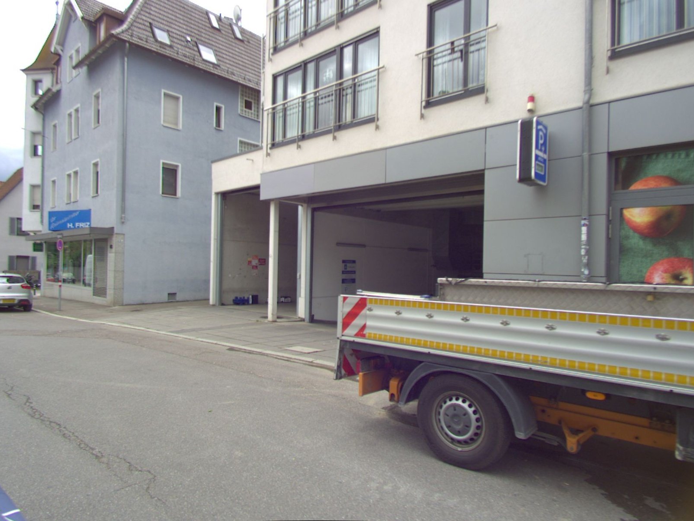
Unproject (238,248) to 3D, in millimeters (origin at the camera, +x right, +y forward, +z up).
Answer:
(-4650, 18252, 486)

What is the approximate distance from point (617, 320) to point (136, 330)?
36.9ft

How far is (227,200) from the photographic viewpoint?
17750 mm

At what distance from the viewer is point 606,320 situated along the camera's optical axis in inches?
112

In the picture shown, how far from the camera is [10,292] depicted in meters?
15.5

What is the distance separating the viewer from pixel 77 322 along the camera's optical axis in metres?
13.5

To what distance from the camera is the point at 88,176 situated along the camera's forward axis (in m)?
19.5

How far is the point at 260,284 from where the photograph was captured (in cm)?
1911

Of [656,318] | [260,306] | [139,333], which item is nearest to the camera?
[656,318]

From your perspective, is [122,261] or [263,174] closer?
[263,174]

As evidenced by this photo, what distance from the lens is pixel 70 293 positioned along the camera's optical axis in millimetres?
20591

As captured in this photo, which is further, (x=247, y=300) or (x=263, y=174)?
(x=247, y=300)

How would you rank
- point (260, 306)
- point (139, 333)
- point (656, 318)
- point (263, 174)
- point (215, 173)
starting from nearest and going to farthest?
point (656, 318) → point (139, 333) → point (263, 174) → point (215, 173) → point (260, 306)

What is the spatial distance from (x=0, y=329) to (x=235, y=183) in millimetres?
8747

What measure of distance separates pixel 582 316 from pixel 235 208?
16664 mm

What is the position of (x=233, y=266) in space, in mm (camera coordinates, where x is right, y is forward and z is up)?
(-4841, 18046, -268)

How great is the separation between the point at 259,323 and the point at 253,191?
5700 millimetres

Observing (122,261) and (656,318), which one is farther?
(122,261)

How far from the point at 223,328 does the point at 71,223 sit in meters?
13.0

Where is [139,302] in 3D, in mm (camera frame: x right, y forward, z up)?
(-8915, 17964, -1751)

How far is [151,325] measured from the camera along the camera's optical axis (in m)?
11.8

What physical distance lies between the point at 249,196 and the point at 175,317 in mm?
6743

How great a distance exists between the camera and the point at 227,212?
17811 millimetres
